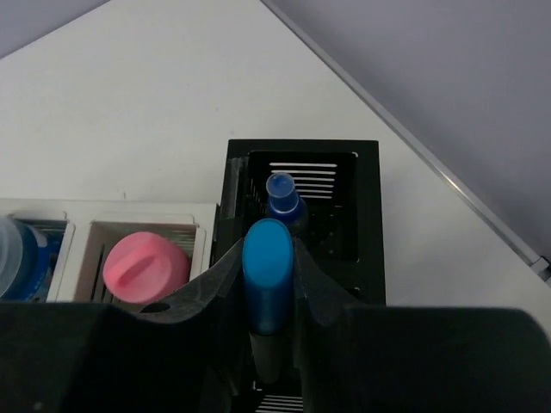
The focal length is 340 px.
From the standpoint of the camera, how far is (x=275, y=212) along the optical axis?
21.8cm

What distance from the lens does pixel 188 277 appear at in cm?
21.3

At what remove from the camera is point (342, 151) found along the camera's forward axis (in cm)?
23.5

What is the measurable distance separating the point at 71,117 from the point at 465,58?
1.476 feet

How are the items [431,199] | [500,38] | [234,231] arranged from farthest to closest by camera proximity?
[431,199] > [500,38] > [234,231]

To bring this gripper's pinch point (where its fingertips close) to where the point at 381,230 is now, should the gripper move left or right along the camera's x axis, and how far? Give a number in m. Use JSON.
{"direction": "right", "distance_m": 0.068}

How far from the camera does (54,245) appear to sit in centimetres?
22.8

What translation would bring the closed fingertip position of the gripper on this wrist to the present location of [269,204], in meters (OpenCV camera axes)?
(-0.003, -0.019, 0.067)

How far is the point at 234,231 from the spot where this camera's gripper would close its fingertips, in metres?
0.073

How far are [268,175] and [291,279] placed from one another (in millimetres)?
171

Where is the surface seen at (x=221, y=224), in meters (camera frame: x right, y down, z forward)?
(-0.040, 0.013, 0.221)

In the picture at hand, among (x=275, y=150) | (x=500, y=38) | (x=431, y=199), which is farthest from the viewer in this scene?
(x=431, y=199)

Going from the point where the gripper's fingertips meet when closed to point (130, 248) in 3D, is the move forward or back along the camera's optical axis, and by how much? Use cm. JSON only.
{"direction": "forward", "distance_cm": 4.5}

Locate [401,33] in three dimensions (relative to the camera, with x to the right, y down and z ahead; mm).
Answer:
(125, -180, 354)

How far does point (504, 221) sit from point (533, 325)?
0.391m

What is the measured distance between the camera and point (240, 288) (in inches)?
3.54

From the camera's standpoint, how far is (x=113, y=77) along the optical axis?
439 mm

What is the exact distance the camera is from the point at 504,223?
13.85 inches

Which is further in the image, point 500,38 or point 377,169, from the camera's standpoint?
point 500,38

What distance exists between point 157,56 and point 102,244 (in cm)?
31.5

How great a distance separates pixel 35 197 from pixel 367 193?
1.231 feet

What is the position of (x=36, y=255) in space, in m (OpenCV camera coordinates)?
(-0.157, 0.033, 0.213)

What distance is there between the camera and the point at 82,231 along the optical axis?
0.736ft

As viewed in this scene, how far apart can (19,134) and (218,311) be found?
18.78 inches

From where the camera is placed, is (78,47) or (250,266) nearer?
(250,266)

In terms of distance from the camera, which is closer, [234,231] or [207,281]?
[207,281]

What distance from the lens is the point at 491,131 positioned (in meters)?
0.333
